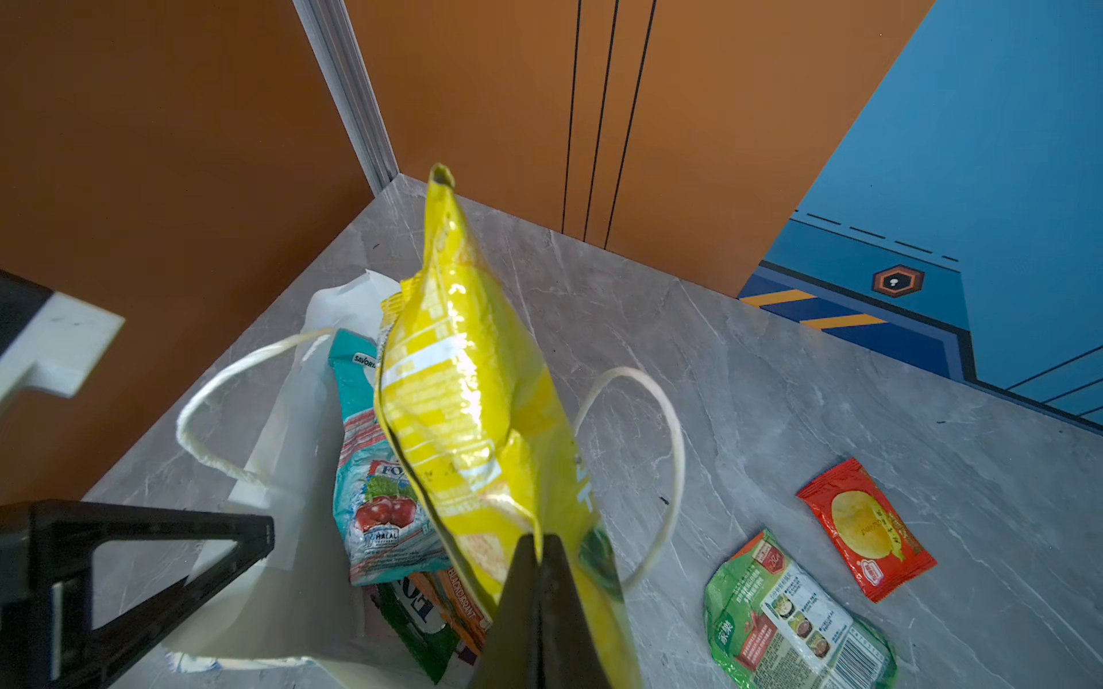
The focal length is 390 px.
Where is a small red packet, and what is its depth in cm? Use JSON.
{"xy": [886, 558], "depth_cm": 39.0}
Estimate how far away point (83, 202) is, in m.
0.373
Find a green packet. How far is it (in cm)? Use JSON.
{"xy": [787, 639], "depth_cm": 35.9}
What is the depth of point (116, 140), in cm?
37.8
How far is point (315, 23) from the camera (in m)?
0.498
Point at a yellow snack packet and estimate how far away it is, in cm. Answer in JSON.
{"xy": [469, 410], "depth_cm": 8.7}
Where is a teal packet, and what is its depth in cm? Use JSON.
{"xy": [388, 534], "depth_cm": 21.4}
